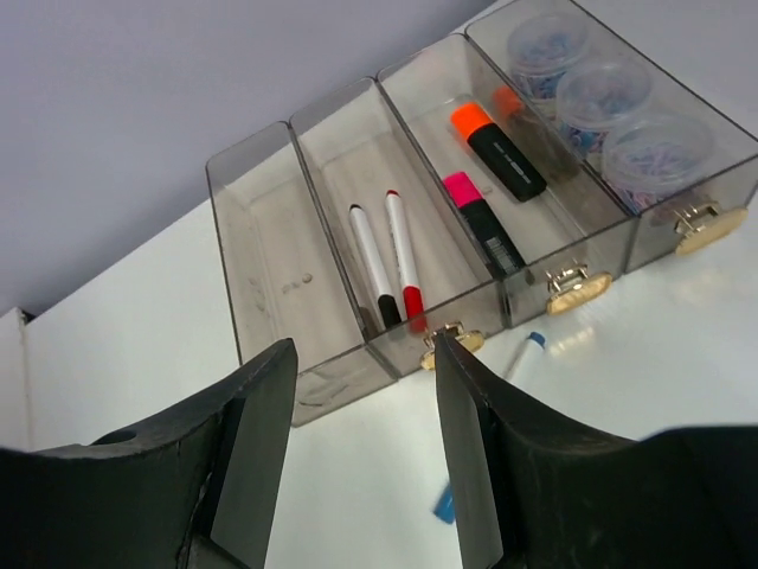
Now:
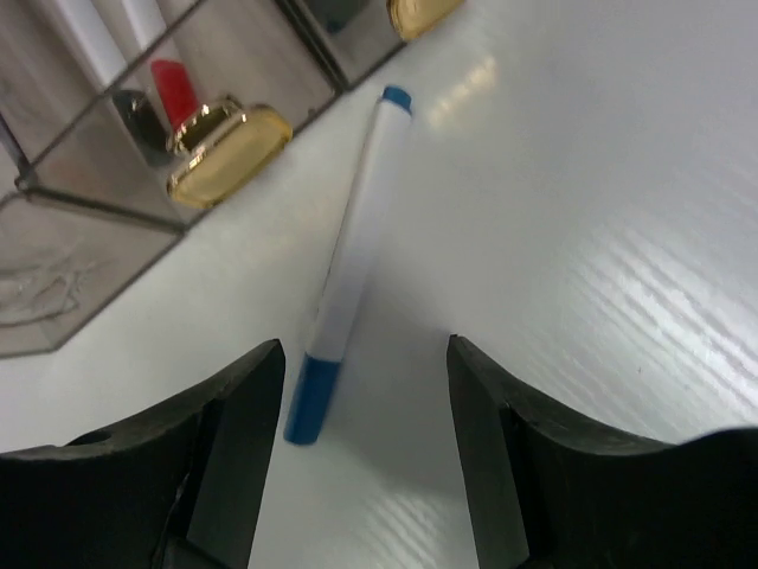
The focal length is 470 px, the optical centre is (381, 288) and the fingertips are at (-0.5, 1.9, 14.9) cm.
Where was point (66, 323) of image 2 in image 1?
[317, 411]
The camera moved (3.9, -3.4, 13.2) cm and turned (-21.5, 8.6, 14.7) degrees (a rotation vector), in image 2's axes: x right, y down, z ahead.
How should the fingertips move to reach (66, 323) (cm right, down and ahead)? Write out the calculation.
Same point in image 1: (317, 411)
Lens distortion: small
Without the rotation = (317, 411) rotated by (21.5, -8.6, -14.7) degrees = (257, 255)
Disparity in x = 257 - 66 = 191 px
Pixels from centre = 257 - 381 = -124 px
Depth = (focal length * move right - pixels from centre * move ahead) / disparity = (470 * 3.9 - (-124) * 13.2) / 191 = (1833 - (-1636.8)) / 191 = 3469.8 / 191 = 18.2 cm
Right of the camera: about -12.4 cm
Down from the camera: about 1.4 cm
From the fingertips = (right, down, depth) - fingertips = (-12.4, 1.4, 18.2) - (-0.5, 1.9, 14.9) = (-11.9, -0.5, 3.3) cm
Between the fingers? no
